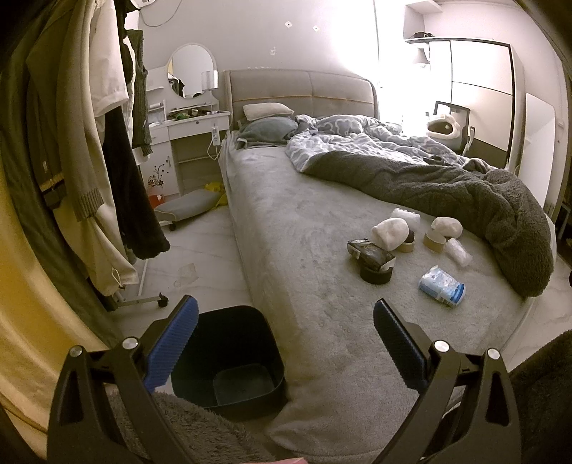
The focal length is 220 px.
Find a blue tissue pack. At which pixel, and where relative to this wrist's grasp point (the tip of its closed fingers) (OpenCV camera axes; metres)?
(441, 286), offset (0.230, 0.038, 0.123)

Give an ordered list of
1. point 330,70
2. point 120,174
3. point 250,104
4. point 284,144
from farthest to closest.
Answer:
point 330,70 → point 250,104 → point 284,144 → point 120,174

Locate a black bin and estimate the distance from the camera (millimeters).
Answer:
(229,360), 535 millimeters

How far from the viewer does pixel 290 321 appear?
0.301 metres

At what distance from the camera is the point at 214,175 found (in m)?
1.755

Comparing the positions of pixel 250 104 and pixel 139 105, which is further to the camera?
pixel 250 104

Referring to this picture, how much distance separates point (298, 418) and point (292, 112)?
5.348ft

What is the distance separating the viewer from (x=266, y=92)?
5.016 ft

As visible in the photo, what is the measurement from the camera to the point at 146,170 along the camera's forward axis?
1.402 meters

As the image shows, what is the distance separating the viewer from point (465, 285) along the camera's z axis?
0.888 feet

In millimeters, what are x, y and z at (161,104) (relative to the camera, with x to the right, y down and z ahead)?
(-1015, -1085, 1365)

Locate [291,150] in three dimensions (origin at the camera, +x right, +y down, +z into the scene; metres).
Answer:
(0.036, -0.386, 0.940)

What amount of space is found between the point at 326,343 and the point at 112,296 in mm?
869

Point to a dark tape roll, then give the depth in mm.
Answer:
(375, 274), 295 mm

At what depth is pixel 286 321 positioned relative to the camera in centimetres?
31.2

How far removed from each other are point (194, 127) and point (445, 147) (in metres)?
1.760

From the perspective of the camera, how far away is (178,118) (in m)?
1.416

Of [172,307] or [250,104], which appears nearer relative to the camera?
[172,307]

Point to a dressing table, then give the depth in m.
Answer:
[185,142], 1.530 m

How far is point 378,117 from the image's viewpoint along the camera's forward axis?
1894 millimetres

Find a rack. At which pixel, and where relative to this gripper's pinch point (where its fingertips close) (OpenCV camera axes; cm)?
[141,301], offset (-58.6, 23.4, 60.3)

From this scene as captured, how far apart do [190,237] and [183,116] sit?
3.297 ft
